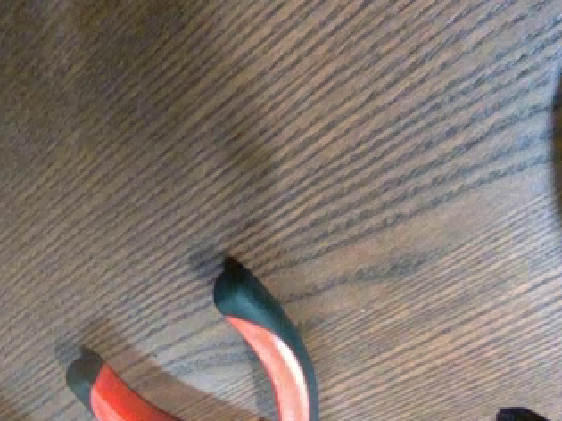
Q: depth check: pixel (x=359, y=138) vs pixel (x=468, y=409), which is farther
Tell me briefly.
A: Pixel (x=468, y=409).
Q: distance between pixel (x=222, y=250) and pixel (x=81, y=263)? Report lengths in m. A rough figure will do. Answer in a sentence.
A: My estimate is 0.04 m.
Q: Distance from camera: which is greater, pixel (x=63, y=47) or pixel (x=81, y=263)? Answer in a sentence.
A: Pixel (x=81, y=263) is more distant.
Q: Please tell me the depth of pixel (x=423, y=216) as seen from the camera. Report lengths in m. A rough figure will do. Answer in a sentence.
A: I'd say 0.15 m.
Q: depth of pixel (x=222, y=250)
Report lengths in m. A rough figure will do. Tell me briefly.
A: Estimated at 0.16 m.
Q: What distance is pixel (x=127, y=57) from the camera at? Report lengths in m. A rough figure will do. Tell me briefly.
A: Roughly 0.14 m from the viewpoint.
